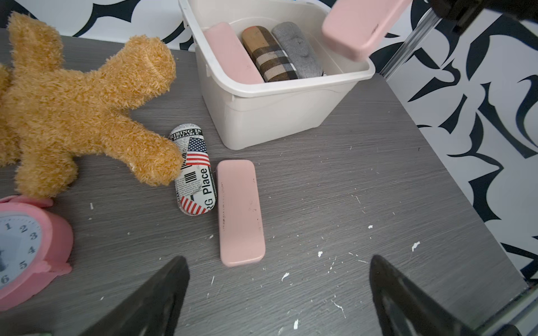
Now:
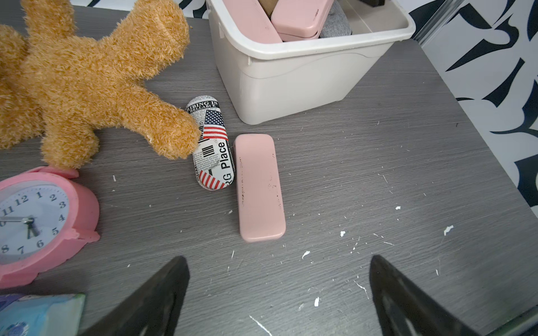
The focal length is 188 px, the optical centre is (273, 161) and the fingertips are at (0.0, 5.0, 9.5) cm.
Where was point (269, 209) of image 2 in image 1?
[249, 232]
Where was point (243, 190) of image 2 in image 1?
[224, 215]
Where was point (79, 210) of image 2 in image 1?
[53, 241]
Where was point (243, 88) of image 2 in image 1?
[227, 119]
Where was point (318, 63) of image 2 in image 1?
[294, 98]
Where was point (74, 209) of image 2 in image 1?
[47, 240]
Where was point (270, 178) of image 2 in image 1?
[251, 202]
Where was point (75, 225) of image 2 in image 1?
[47, 257]
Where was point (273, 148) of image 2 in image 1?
[253, 173]
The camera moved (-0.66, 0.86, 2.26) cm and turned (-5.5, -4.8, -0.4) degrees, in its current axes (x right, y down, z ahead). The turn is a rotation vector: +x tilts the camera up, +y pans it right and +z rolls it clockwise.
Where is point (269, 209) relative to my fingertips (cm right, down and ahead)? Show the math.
In image 1: (249, 232)
Lens distortion: small
Without the rotation = (249, 232) rotated by (5.5, 4.8, 0.4) degrees = (265, 212)
Disparity in x = 265 - 269 = -4 px, too small to triangulate
Estimated depth ≈ 27.8 cm
Right of the camera ≈ -0.7 cm
Down from the camera ≈ 6.6 cm
Offset = (right, down, depth) - fingertips = (-0.7, 6.6, 27.8) - (0.0, 5.0, 9.5) = (-0.7, 1.6, 18.3) cm
Between the fingers? no
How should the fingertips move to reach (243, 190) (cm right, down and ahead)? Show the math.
In image 1: (224, 215)
Lens distortion: small
Without the rotation = (224, 215) rotated by (5.5, 4.8, 0.4) degrees = (241, 195)
Disparity in y = 195 - 190 = 5 px, too small to triangulate
Estimated depth ≈ 27.9 cm
Right of the camera ≈ -4.5 cm
Down from the camera ≈ 4.0 cm
Offset = (right, down, depth) - fingertips = (-4.5, 4.0, 27.9) - (0.0, 5.0, 9.5) = (-4.5, -1.0, 18.4) cm
Between the fingers? no
